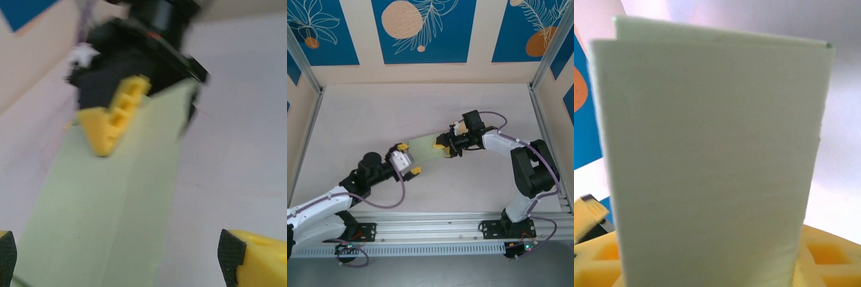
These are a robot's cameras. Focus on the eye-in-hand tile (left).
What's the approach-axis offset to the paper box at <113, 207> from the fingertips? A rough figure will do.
6 cm

